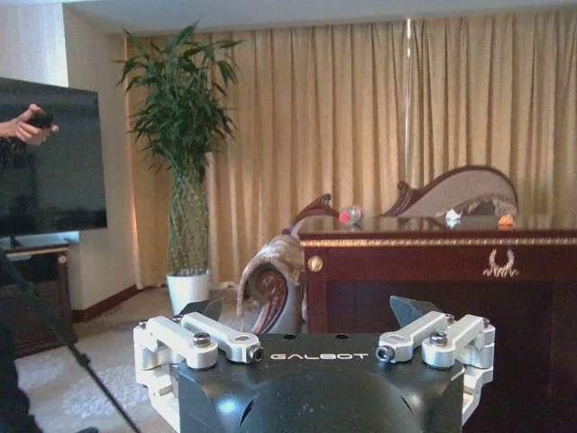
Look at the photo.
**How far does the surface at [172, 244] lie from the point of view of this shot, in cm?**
About 260.1 centimeters.

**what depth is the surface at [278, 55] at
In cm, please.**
Somewhere near 311.4 centimeters.

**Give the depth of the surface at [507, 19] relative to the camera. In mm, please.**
It's 2956 millimeters away.

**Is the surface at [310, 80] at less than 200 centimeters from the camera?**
No.

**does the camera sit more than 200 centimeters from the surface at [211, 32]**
Yes.

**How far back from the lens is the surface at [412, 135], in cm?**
It's about 307.5 centimeters away.

